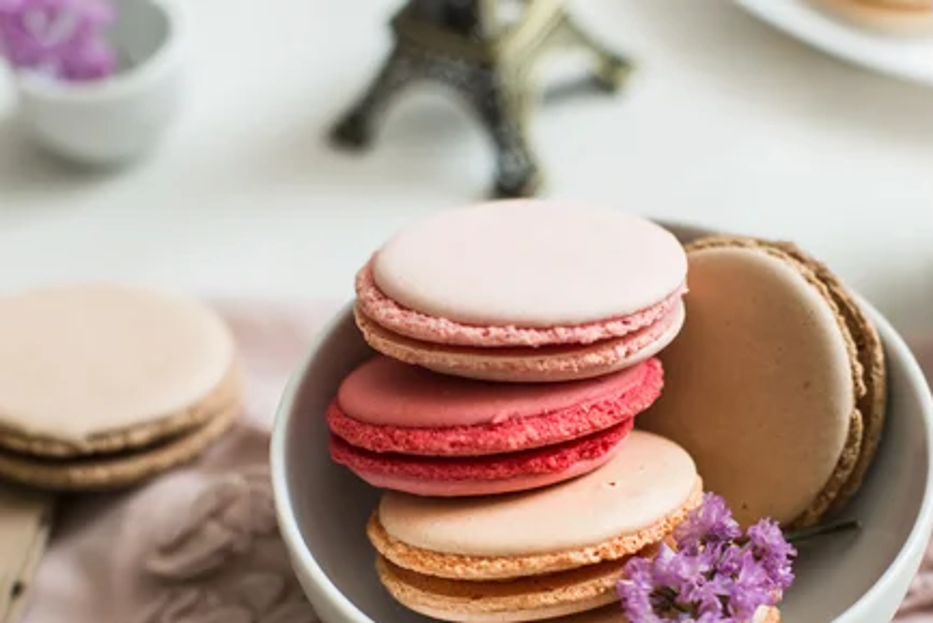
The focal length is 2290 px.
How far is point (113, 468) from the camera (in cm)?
39.0
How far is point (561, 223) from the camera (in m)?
0.36
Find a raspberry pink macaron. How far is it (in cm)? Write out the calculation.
Location: (479, 425)
Opposite edges: (332, 434), (660, 391)
Size in the image = sqrt((660 - 332)^2 + (434 - 391)^2) = 331 px
Real size ≈ 4.9 cm
Distance from the camera = focal length * real size / size in the image = 2290 * 4.9 / 331 = 33.9 cm
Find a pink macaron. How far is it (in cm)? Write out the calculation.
Location: (524, 292)
Opposite edges: (356, 296), (684, 283)
Size in the image = sqrt((684 - 356)^2 + (296 - 283)^2) = 328 px
Real size ≈ 4.9 cm
Distance from the camera = focal length * real size / size in the image = 2290 * 4.9 / 328 = 34.2 cm
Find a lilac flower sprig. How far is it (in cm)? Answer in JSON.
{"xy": [701, 591], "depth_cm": 33.0}
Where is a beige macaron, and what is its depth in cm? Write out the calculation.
Location: (533, 540)
Opposite edges: (382, 583), (697, 492)
Size in the image = sqrt((697 - 382)^2 + (583 - 492)^2) = 328 px
Real size ≈ 4.8 cm
Distance from the camera = focal length * real size / size in the image = 2290 * 4.8 / 328 = 33.5 cm
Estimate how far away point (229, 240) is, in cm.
45.5
